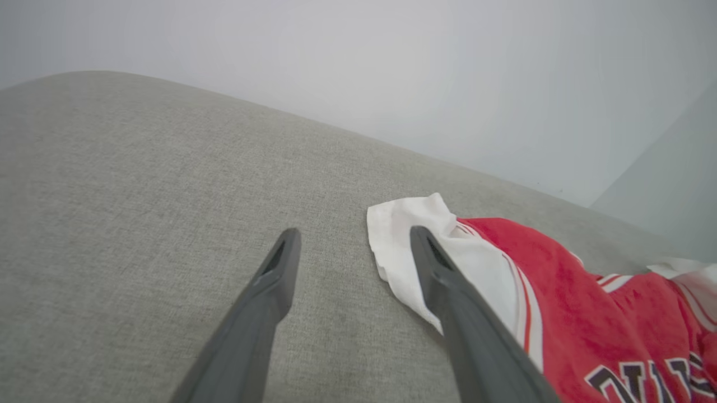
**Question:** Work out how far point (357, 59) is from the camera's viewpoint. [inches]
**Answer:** 17.9 inches.

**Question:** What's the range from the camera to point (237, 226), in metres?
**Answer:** 0.194 metres.

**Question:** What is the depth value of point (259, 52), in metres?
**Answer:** 0.443 metres.

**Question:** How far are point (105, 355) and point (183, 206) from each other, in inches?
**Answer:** 3.9 inches.

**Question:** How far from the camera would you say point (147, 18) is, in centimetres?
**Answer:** 41.1 centimetres.

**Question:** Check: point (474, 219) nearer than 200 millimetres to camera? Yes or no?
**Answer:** No.

